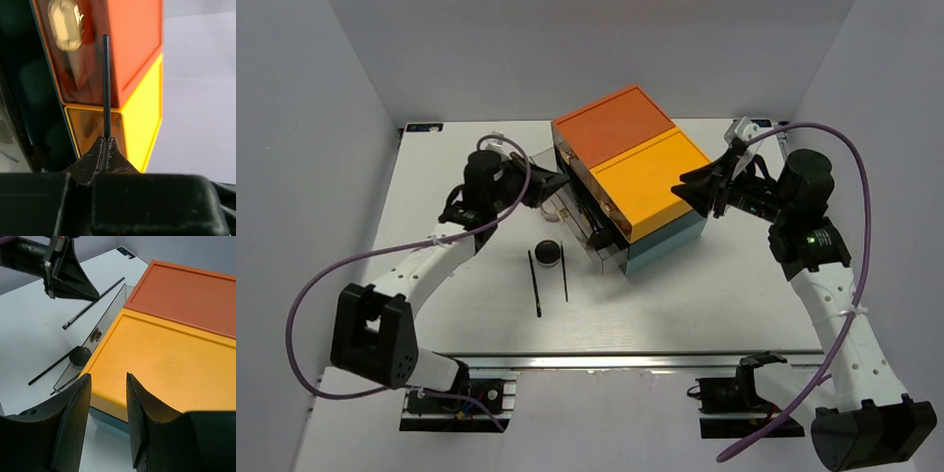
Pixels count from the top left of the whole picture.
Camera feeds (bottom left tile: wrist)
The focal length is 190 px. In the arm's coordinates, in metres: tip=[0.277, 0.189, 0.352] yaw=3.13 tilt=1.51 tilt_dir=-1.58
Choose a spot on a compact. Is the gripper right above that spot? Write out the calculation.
Compact: pixel (79, 355)
Spot straight below the gripper: (117, 453)
Error right in the image ~ -0.103 m
Error up in the image ~ 0.235 m
Image right, in the arm's axes = (cos(yaw), sin(yaw)) = (cos(3.13), sin(3.13)) = (-1.000, 0.012)
Image up, in the arm's axes = (-sin(yaw), cos(yaw)) = (-0.012, -1.000)
Move = error right * image right + error up * image up = -0.103 * (-1.000, 0.012) + 0.235 * (-0.012, -1.000) = (0.100, -0.236) m
New position = tip + move = (0.277, 0.189) + (0.100, -0.236) = (0.377, -0.047) m
Length of the move = sqrt(0.100**2 + (-0.236)**2) = 0.256 m
Lined up (within 0.02 m)? 0.256 >= 0.02, so no
